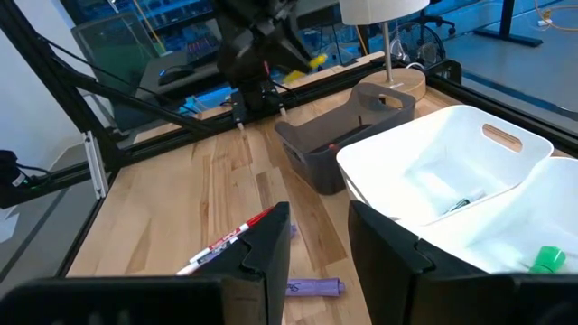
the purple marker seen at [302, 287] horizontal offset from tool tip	left by 3 mm
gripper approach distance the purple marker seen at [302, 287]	151 mm
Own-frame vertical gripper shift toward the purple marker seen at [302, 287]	down
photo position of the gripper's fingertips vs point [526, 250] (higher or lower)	higher
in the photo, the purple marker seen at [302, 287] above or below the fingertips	below
